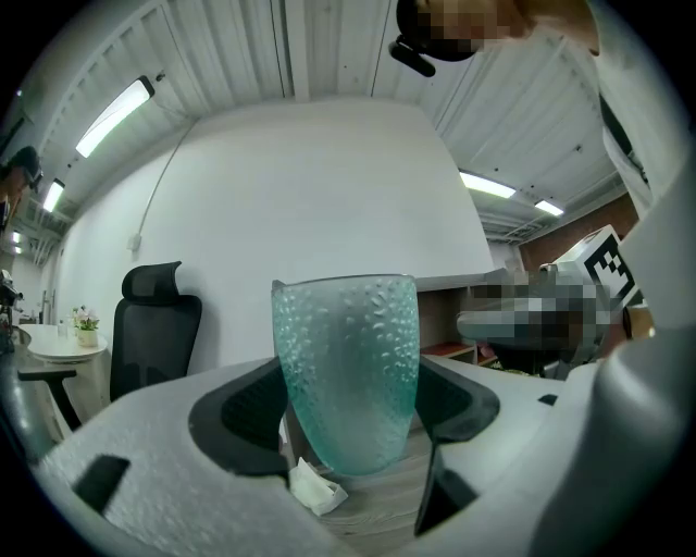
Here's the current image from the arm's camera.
How far is it from pixel (202, 307) over to the cup at (346, 371)? A rough figure will do. Reply in plain English. -> The estimated distance from the cup at (346, 371) to pixel (202, 307) is 0.74 meters.
